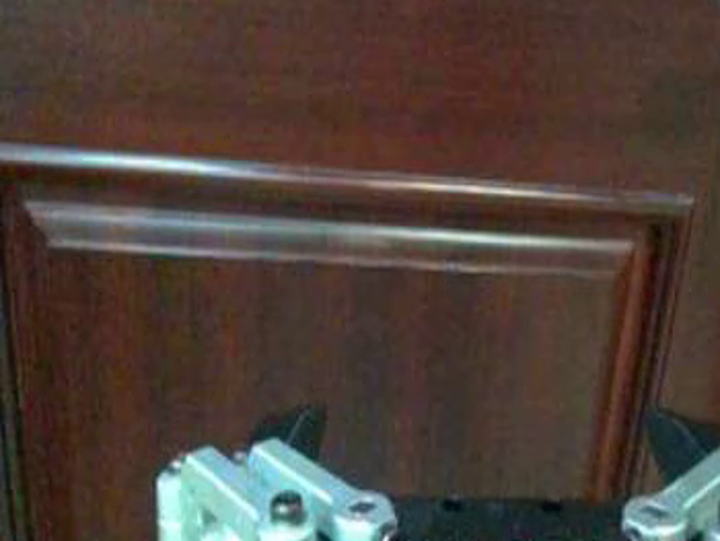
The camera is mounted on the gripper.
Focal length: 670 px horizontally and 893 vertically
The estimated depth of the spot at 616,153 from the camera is 39.9 centimetres.
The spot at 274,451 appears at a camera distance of 15.7 centimetres.
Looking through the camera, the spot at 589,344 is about 44.2 centimetres away.
